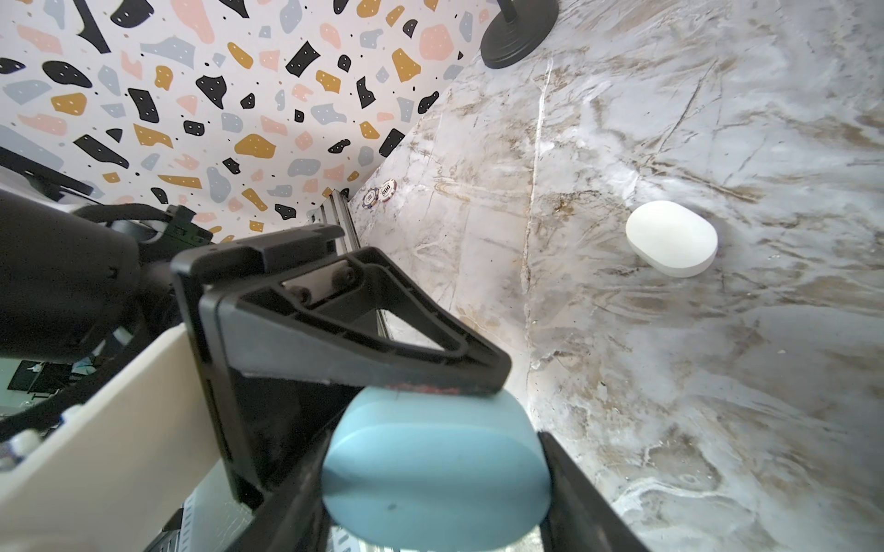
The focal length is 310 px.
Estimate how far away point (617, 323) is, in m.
0.246
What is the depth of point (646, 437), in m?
0.211
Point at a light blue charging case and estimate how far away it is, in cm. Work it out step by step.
Pixel: (437, 472)
Edges: (323, 468), (549, 473)
Size in the image = √((549 − 323)² + (473 − 468)²) = 226 px
True size ≈ 5.5 cm
Depth = focal length × true size / size in the image = 310 × 5.5 / 226 = 7.5 cm
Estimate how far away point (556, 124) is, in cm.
35.3
